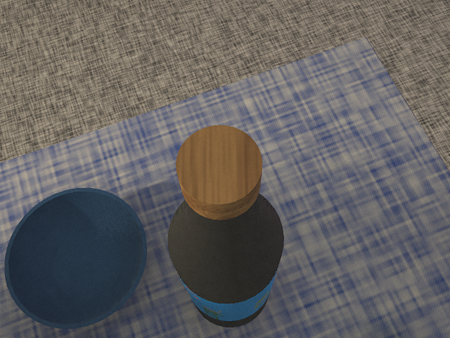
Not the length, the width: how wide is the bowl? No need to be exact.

It measures about 10 cm.

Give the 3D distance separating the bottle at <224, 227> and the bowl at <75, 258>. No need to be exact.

~24 cm

